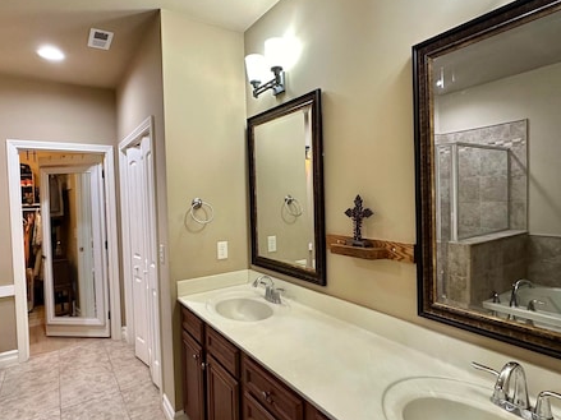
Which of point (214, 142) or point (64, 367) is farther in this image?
point (64, 367)

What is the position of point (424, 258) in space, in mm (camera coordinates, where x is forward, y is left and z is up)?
(1353, -564, -190)

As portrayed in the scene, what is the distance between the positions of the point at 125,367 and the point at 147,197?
65.6 inches

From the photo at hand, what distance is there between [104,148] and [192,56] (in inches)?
72.7

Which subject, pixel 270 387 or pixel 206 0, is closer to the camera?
pixel 270 387

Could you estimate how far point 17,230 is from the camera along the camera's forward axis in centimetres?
305

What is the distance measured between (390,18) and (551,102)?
0.73m

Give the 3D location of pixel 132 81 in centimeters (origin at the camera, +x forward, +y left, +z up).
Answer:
(281, 129, 111)

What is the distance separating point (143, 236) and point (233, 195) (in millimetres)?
963

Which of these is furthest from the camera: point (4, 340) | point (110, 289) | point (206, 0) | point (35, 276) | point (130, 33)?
point (35, 276)

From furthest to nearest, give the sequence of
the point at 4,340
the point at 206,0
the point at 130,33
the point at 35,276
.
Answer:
the point at 35,276 → the point at 4,340 → the point at 130,33 → the point at 206,0

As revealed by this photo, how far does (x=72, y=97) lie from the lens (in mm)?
3320

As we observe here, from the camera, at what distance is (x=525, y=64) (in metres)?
1.10

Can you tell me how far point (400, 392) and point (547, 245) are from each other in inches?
25.7

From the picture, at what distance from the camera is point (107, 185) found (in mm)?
3515

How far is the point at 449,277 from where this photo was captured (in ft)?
4.27

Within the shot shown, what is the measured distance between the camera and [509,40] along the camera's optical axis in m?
1.12

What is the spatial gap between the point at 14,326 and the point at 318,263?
309 cm

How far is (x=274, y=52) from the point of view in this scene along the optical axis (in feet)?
6.58

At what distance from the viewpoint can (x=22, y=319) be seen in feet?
10.1

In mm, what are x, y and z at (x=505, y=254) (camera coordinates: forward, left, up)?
(1200, -772, -153)

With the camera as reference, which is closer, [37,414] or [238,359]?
[238,359]

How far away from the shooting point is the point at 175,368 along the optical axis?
2.21 meters
